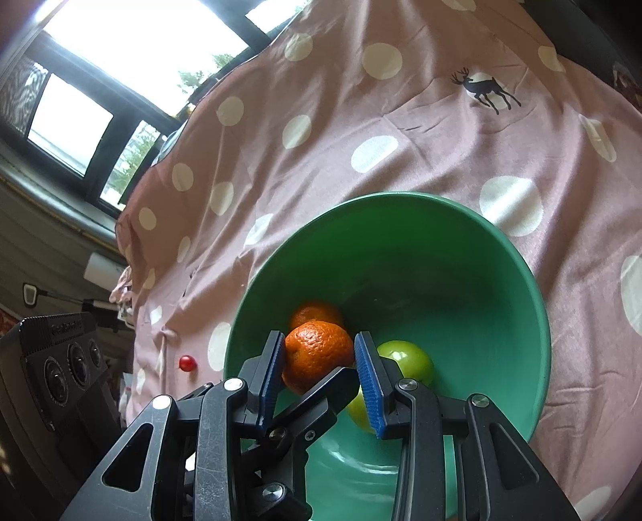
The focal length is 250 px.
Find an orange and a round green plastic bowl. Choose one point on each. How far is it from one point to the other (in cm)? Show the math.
Orange: at (315, 310), depth: about 19.5 cm
Round green plastic bowl: at (415, 268), depth: about 17.7 cm
Gap across the image: about 8.2 cm
Depth gap = 19.5 - 17.7 = 1.8 cm
Distance = sqrt(gap across the image^2 + depth gap^2) = sqrt(8.2^2 + 1.8^2) = 8.4 cm
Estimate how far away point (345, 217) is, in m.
0.17
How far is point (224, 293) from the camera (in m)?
0.33
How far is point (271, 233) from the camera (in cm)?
32.7
